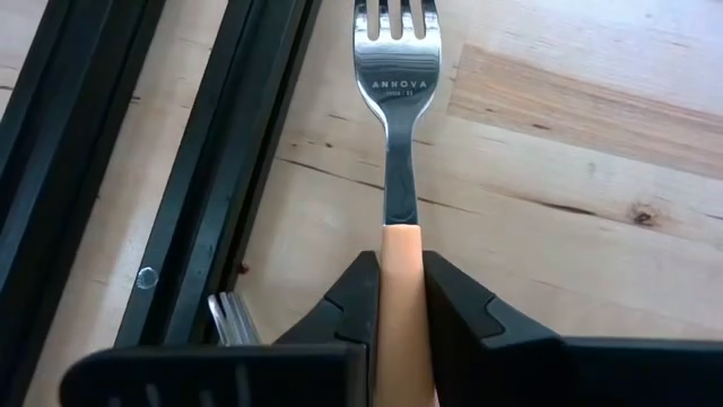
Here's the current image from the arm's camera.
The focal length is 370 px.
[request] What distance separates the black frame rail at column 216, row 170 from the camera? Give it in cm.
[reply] 10.4 cm.
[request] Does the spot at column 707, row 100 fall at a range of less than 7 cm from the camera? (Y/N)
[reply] N.
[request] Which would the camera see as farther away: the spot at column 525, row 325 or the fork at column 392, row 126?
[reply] The fork at column 392, row 126.
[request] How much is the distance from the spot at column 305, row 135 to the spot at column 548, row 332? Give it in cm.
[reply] 8.7 cm.
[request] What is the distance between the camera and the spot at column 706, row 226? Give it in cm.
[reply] 10.6 cm.
